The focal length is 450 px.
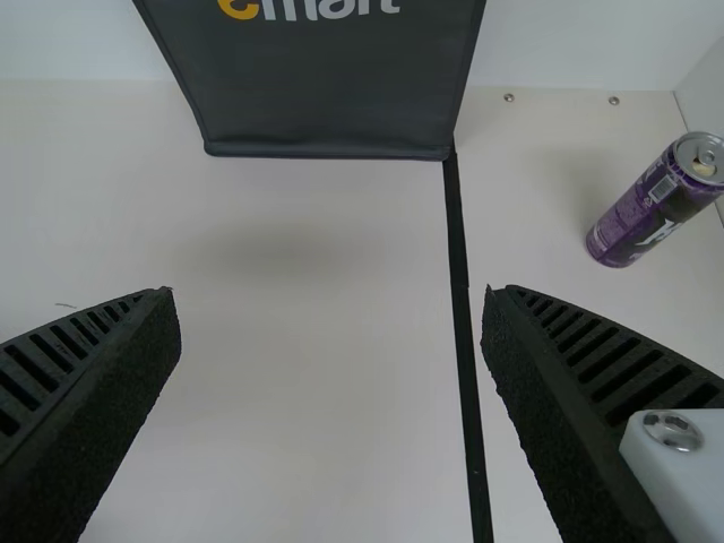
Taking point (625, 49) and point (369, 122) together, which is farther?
point (625, 49)

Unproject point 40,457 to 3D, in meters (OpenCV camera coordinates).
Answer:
(-0.046, 0.027, 0.063)

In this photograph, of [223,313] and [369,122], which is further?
[369,122]

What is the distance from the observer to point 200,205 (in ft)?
1.67

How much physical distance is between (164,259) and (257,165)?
15.4cm

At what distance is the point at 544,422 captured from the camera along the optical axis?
0.262 feet

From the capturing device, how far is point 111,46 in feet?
1.80

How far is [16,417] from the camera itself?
2.70 inches

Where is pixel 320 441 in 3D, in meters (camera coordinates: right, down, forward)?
(-0.038, 0.155, 0.403)

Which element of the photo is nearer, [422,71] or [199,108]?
[422,71]

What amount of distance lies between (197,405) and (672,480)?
1.379 feet

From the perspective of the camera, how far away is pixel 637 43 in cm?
54.1

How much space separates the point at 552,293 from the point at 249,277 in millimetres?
322

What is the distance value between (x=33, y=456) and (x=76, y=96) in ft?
2.18

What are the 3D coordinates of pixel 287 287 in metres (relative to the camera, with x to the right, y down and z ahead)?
(-0.079, 0.018, 0.467)

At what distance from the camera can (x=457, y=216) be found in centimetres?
50.8

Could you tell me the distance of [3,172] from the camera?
52.6 cm

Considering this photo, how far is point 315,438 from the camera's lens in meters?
0.40

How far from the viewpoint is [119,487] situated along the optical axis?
385 millimetres

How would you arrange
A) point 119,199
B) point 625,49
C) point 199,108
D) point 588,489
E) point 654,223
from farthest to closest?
point 625,49 → point 119,199 → point 199,108 → point 654,223 → point 588,489

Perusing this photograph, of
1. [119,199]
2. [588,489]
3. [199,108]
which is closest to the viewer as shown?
[588,489]

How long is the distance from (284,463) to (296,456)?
1.2 centimetres

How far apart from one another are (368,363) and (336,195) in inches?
7.88
